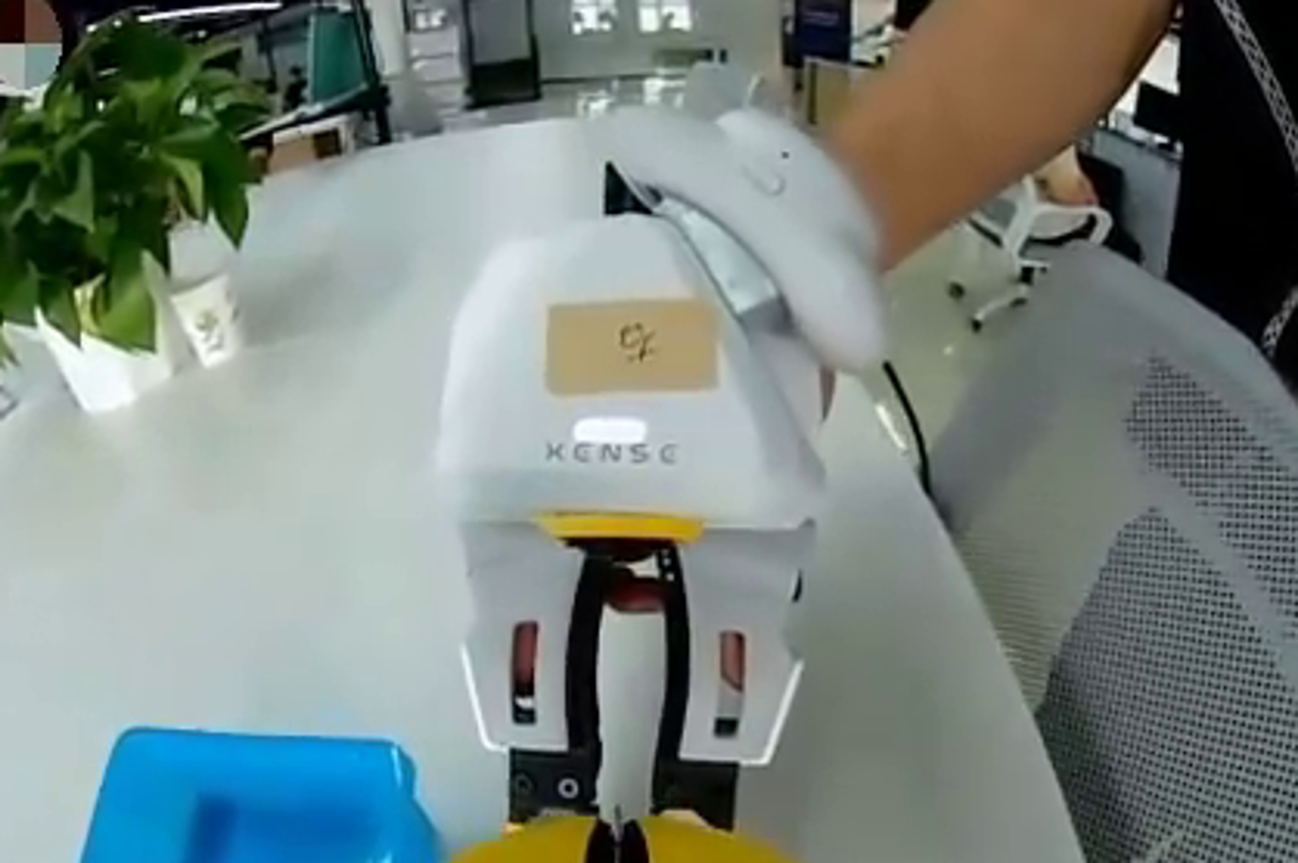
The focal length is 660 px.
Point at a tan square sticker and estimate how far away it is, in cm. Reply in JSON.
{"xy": [603, 346], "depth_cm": 9.2}
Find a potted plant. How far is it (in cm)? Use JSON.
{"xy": [125, 153], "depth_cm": 32.6}
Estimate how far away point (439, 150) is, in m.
1.20
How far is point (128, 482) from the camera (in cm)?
38.4
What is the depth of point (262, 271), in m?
0.69
